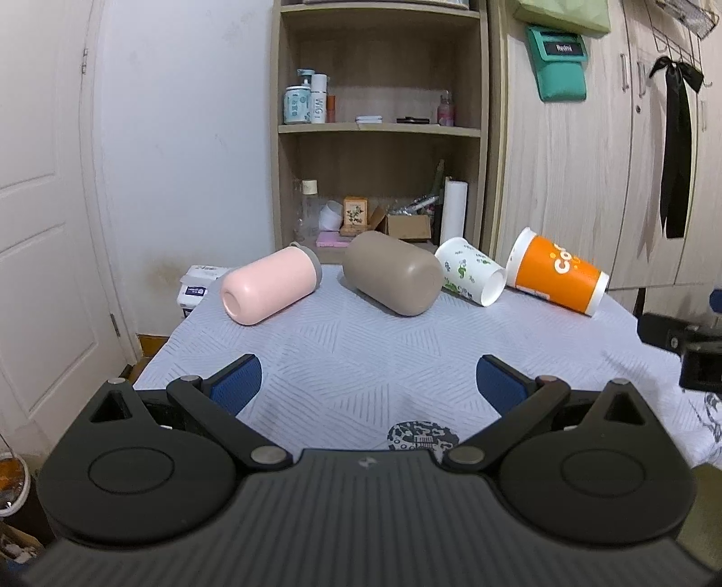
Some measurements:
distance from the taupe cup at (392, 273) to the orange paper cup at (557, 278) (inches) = 8
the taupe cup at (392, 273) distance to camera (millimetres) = 353
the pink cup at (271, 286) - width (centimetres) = 6
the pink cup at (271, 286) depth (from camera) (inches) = 14
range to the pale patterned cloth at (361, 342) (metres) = 0.33
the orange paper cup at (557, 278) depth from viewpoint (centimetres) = 38
